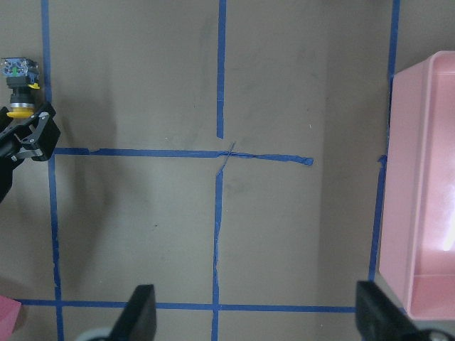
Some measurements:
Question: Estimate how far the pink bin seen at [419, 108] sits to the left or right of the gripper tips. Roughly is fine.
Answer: right by 21cm

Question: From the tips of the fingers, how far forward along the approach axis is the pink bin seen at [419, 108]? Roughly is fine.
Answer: 24cm

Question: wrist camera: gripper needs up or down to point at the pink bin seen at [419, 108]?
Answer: up

